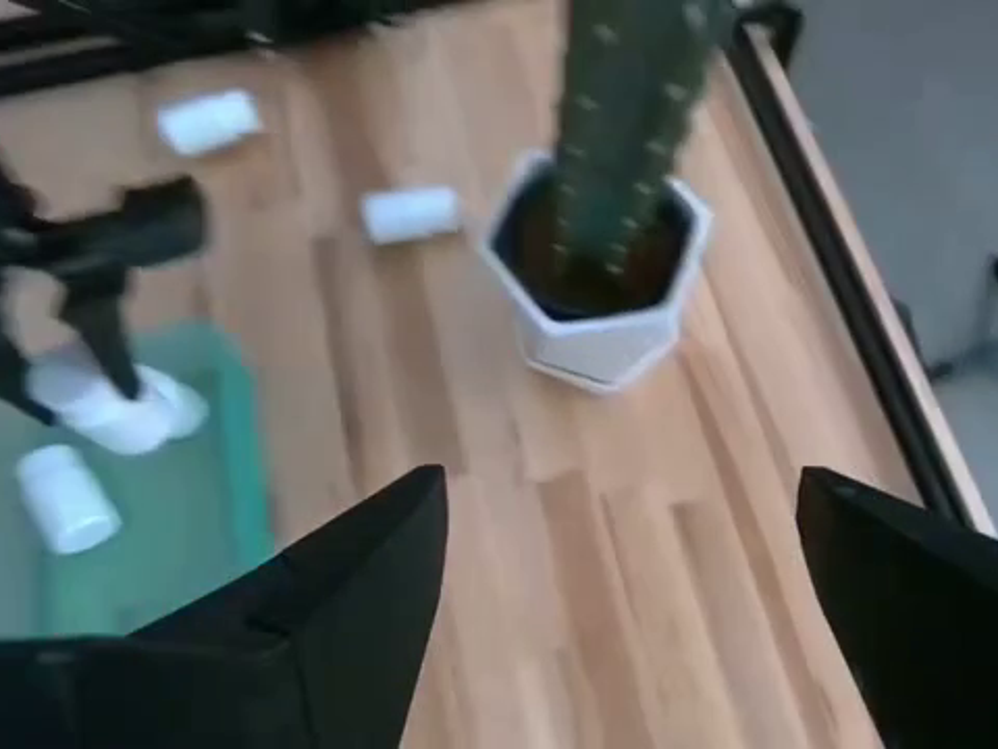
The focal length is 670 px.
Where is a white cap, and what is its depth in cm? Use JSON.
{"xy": [69, 508], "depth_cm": 45.6}
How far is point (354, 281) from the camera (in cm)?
55.7
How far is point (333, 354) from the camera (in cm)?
53.6
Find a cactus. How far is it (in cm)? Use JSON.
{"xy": [643, 42], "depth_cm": 24.6}
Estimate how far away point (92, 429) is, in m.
0.344
